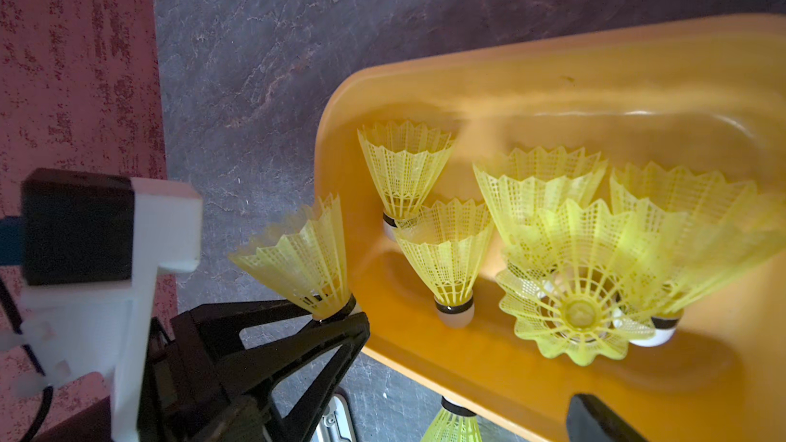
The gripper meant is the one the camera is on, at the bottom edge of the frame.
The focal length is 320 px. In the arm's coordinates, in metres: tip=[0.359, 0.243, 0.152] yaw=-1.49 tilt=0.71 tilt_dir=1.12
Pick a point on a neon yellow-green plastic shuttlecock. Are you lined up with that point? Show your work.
Neon yellow-green plastic shuttlecock: pixel (529, 181)
Where the gripper would land if it went straight down: (516, 323)
Gap right in the picture: about 0.005 m
Gap up in the picture: about 0.065 m
Picture right, in the arm's axes = (cos(yaw), sin(yaw)) = (cos(-1.49), sin(-1.49)) = (0.081, -0.997)
Picture up, in the arm's axes = (-sin(yaw), cos(yaw)) = (0.997, 0.081)
Move = gap right * picture right + gap up * picture up = 0.005 * (0.081, -0.997) + 0.065 * (0.997, 0.081) = (0.065, 0.000) m
New position = tip + move = (0.359, 0.243) + (0.065, 0.000) = (0.424, 0.243) m
Length of the move = sqrt(0.065^2 + 0.000^2) = 0.065 m
Lined up (within 0.02 m)? 0.065 >= 0.02, so no
